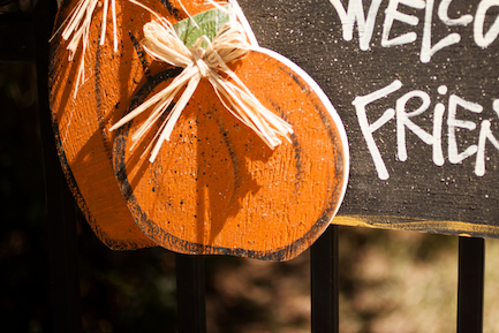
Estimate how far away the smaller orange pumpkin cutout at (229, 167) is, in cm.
125.8
